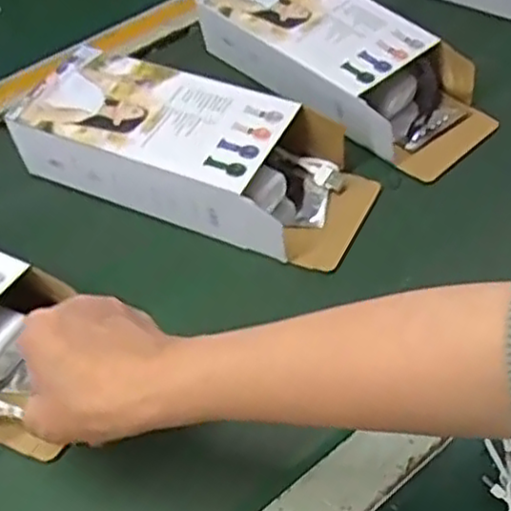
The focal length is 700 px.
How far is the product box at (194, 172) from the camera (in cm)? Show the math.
Edge pixels: (28, 96), (369, 210)
Actual size ≈ 26.6 cm
Apparent size = √((369 − 28)² + (210 − 96)²) = 360 px
Distance = focal length × actual size ÷ apparent size = 700 × 26.6 ÷ 360 = 51.7 cm
